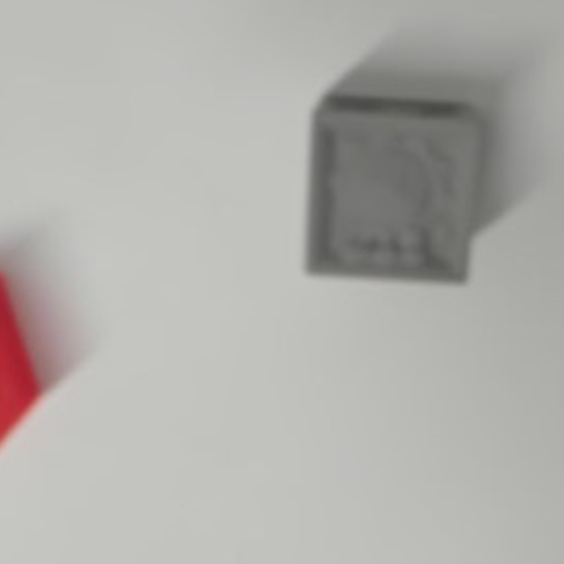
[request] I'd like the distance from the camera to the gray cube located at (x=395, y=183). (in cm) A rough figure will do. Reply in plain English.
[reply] Close to 34cm.
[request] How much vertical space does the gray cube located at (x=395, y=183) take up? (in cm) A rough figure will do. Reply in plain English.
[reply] I'd say 5cm.
